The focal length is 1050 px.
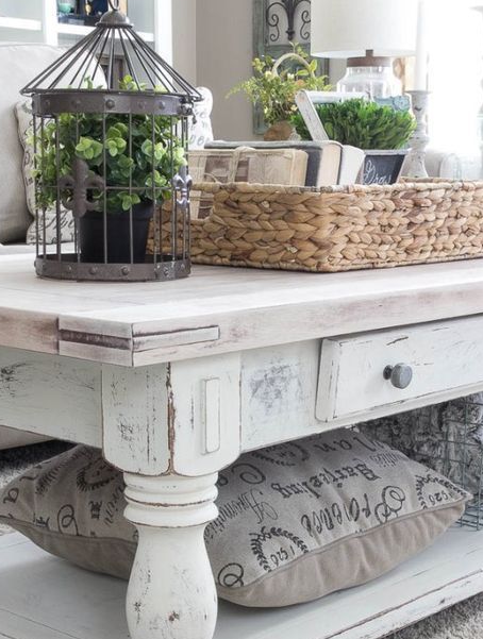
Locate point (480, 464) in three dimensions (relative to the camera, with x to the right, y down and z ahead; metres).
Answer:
(0.34, 0.20, 1.48)

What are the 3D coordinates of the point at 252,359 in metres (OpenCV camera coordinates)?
(0.01, 0.04, 0.94)

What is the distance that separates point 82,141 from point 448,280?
1.37 feet

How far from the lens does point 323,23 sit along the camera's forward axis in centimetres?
279

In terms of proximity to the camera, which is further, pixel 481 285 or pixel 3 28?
pixel 3 28

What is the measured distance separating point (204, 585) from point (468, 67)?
3.30m

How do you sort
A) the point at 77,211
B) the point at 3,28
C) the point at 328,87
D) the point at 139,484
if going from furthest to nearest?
the point at 3,28
the point at 328,87
the point at 77,211
the point at 139,484

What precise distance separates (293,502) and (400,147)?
0.55 meters

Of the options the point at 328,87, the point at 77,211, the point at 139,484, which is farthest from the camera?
the point at 328,87

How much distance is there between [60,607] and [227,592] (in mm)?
194

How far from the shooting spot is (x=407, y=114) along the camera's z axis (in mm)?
1449

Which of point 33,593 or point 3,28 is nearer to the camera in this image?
point 33,593

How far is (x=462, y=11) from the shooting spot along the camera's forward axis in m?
3.87

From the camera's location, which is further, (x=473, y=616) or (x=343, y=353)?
(x=473, y=616)

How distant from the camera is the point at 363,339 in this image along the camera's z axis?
3.35 ft

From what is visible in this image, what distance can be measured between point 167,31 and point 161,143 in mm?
3195

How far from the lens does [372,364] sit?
1.03 meters

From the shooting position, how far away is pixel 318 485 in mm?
1239

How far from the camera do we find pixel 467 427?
150cm

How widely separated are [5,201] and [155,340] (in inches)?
69.0

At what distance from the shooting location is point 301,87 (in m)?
1.76

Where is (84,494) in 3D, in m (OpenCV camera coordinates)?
(-0.18, 0.20, 1.22)

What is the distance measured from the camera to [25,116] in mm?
2487
